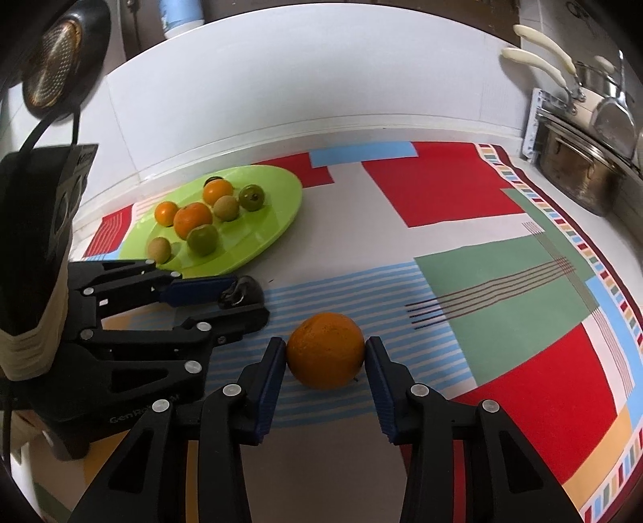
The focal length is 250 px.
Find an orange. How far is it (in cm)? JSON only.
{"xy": [324, 349], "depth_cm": 10.6}
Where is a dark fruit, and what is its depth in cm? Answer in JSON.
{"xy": [251, 196], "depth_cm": 23.0}
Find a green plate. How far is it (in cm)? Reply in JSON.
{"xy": [246, 237], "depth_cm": 21.3}
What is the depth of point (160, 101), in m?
0.219
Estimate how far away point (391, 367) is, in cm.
9.1
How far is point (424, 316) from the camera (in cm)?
15.2
